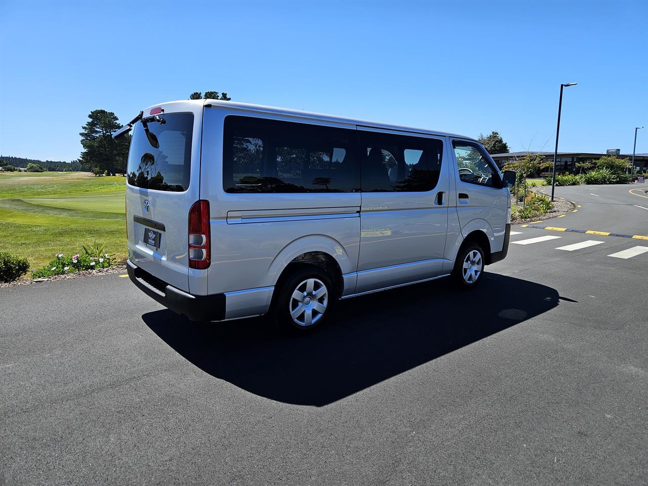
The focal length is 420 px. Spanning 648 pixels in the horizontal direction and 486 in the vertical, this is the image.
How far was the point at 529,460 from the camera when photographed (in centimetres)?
257

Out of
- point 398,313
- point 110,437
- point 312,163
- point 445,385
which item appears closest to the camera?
point 110,437

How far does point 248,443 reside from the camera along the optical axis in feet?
8.86

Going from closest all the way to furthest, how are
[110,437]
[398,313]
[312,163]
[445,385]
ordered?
[110,437] < [445,385] < [312,163] < [398,313]

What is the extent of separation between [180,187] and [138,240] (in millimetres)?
1174

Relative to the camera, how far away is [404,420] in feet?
9.75

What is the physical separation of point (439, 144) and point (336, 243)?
214cm

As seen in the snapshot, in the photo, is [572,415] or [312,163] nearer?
[572,415]

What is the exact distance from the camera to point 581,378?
3.65 metres

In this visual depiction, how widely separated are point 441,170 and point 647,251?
7544 millimetres

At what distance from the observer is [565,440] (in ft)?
9.12

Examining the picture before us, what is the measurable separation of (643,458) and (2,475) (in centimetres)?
377

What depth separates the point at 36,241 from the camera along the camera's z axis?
11.0 m

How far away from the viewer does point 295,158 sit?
13.4ft

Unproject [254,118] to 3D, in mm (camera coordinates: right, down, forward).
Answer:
(-626, -1122, 3814)

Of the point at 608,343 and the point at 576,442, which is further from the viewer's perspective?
the point at 608,343

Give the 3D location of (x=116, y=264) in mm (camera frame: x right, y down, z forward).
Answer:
(-3707, 384, 7566)

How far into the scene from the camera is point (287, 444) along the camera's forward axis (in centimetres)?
270

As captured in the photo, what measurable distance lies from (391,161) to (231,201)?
2.12 m

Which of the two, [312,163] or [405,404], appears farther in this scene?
[312,163]

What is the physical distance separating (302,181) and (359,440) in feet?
7.77

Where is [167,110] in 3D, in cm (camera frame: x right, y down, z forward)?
(-147, -124, 397)

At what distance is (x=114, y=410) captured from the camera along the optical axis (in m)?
3.04
